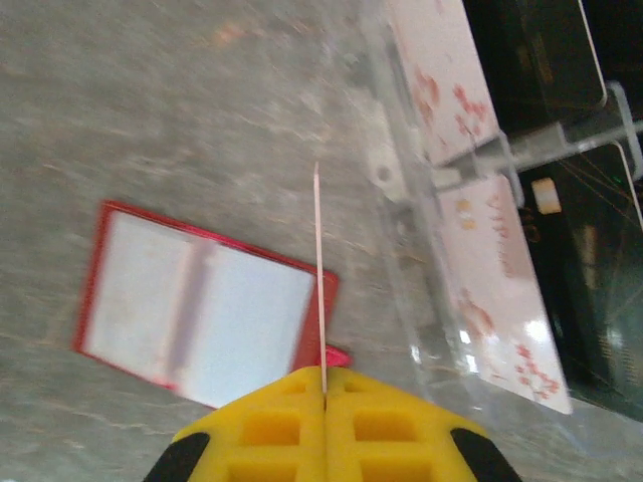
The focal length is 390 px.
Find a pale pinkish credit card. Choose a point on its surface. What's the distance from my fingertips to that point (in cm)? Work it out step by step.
Where the fingertips would meet: pixel (327, 385), depth ≈ 9.3 cm
Pale pinkish credit card: pixel (496, 291), depth ≈ 15.1 cm
Ahead = object depth - fingertip depth = 15.1 - 9.3 = 5.8 cm
Right of the fingertips ≈ 6.6 cm
Down from the fingertips ≈ -1.4 cm
Total distance = sqrt(ahead^2 + right^2 + down^2) = sqrt(5.8^2 + 6.6^2 + (-1.4)^2) = 8.9 cm
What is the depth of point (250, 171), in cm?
22.8
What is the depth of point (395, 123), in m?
0.208
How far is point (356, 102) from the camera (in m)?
0.212
